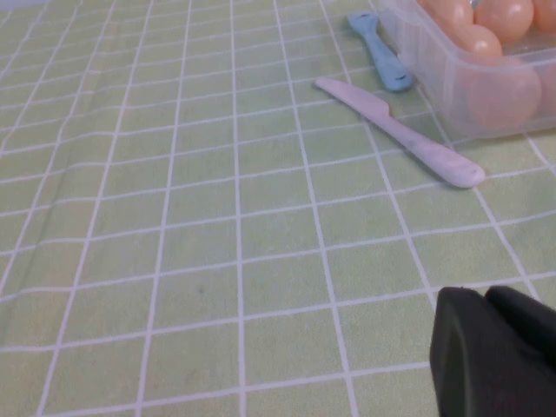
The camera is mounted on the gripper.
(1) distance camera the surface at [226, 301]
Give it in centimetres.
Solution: Measured from the camera, the surface at [226, 301] is 27.3 centimetres away.
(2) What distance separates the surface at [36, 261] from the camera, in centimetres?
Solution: In camera coordinates, the surface at [36, 261] has a depth of 31.2 centimetres.
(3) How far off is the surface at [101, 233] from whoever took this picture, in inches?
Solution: The estimated depth of the surface at [101, 233] from the camera is 12.8 inches.
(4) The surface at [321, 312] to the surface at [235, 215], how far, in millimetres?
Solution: Straight-line distance, the surface at [321, 312] to the surface at [235, 215]: 91 millimetres.
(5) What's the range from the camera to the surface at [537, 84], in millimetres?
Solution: The estimated depth of the surface at [537, 84] from the camera is 304 millimetres.
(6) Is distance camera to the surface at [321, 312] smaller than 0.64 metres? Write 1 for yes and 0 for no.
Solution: 1
